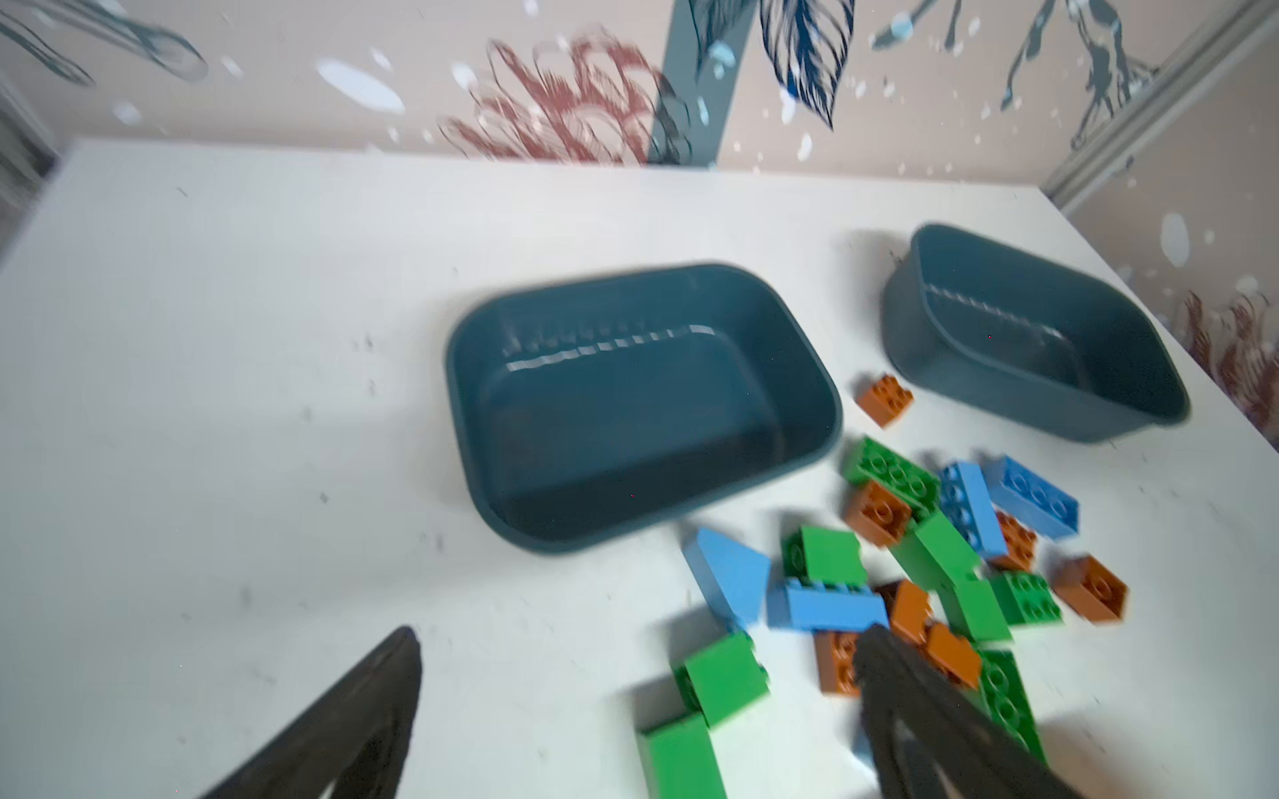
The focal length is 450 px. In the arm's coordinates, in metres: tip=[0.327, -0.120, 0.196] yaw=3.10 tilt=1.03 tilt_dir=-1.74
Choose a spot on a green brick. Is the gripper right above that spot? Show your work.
Green brick: at (823, 553)
Spot straight below the gripper: (560, 672)
Gap right in the picture ≈ 0.160 m
Gap up in the picture ≈ 0.060 m
Picture right, in the arm's axes = (cos(yaw), sin(yaw)) = (cos(3.10), sin(3.10)) = (-0.999, 0.042)
Picture up, in the arm's axes = (-sin(yaw), cos(yaw)) = (-0.042, -0.999)
Move = gap right * picture right + gap up * picture up = 0.160 * (-0.999, 0.042) + 0.060 * (-0.042, -0.999) = (-0.162, -0.053) m
Goal = tip + move = (0.327, -0.120) + (-0.162, -0.053) = (0.165, -0.173) m
Length of the move = sqrt((-0.162)^2 + (-0.053)^2) = 0.170 m
Lined up (within 0.02 m)? 0.170 >= 0.02, so no
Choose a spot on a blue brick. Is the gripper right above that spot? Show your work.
Blue brick: at (966, 506)
Spot straight below the gripper: (560, 672)
Gap right in the picture ≈ 0.284 m
Gap up in the picture ≈ 0.096 m
Picture right, in the arm's axes = (cos(yaw), sin(yaw)) = (cos(3.10), sin(3.10)) = (-0.999, 0.042)
Picture up, in the arm's axes = (-sin(yaw), cos(yaw)) = (-0.042, -0.999)
Move = gap right * picture right + gap up * picture up = 0.284 * (-0.999, 0.042) + 0.096 * (-0.042, -0.999) = (-0.288, -0.084) m
Goal = tip + move = (0.327, -0.120) + (-0.288, -0.084) = (0.039, -0.204) m
Length of the move = sqrt((-0.288)^2 + (-0.084)^2) = 0.300 m
Lined up (within 0.02 m)? 0.300 >= 0.02, so no
